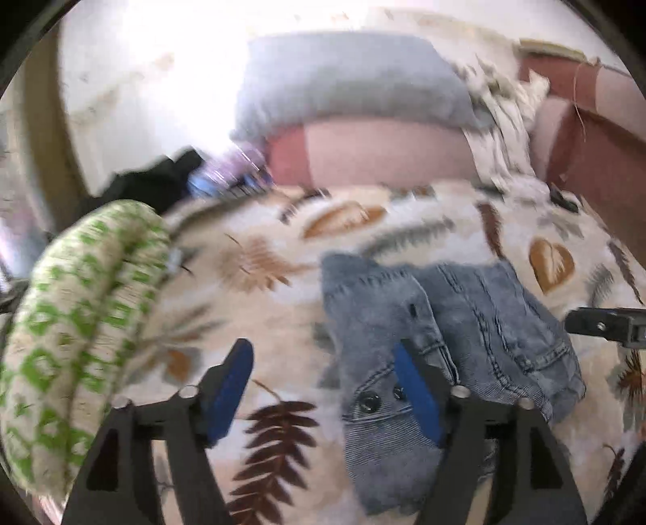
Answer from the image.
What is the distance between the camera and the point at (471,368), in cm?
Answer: About 13.0 centimeters.
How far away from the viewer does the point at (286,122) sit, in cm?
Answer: About 48.2 centimeters.
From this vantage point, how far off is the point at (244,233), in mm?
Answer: About 437 millimeters.
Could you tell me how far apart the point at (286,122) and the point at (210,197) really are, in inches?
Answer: About 9.5 inches.
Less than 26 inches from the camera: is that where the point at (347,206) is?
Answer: Yes.
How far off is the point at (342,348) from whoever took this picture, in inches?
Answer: About 6.5 inches.
